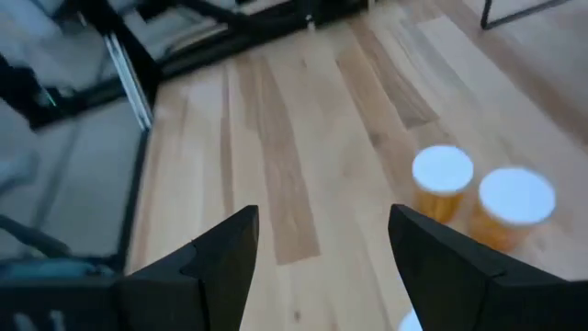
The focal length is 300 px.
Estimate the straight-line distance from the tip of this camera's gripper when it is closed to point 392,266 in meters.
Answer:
0.194

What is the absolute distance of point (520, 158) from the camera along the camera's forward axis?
11.51 inches

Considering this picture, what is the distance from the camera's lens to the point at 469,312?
6.4cm

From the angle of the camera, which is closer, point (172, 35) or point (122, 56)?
point (122, 56)

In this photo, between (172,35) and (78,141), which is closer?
(78,141)

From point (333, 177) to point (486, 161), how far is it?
15.8 centimetres

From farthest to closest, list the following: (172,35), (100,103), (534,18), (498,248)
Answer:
(172,35), (100,103), (534,18), (498,248)

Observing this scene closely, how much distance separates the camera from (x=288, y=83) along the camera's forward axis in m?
0.461

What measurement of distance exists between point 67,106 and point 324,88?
20.63 inches

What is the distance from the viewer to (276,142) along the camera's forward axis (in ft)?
1.315

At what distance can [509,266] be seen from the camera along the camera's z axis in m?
0.063

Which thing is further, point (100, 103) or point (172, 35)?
point (172, 35)

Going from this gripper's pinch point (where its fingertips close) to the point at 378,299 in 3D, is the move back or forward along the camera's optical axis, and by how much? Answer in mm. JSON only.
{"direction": "forward", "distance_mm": 152}

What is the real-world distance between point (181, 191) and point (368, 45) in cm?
34.7

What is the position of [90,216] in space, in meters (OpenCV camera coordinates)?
(-0.300, 0.069, 0.428)

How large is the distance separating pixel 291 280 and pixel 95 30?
1.689 ft

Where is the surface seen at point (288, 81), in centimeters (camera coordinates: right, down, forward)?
(-1.6, -13.5, 46.5)

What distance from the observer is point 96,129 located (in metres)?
0.553

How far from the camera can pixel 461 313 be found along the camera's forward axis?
67mm

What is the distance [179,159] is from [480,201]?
38.1cm

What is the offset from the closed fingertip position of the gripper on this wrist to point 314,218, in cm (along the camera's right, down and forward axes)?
(0.7, 3.5, 21.4)

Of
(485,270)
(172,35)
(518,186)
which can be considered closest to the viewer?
(485,270)

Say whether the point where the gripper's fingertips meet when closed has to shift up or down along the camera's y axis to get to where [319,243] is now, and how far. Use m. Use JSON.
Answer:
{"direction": "down", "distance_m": 0.058}

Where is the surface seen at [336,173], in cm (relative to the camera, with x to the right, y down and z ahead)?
(4.4, 0.6, 34.6)

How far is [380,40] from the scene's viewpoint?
453 mm

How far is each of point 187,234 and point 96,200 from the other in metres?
0.190

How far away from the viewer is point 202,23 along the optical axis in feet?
2.082
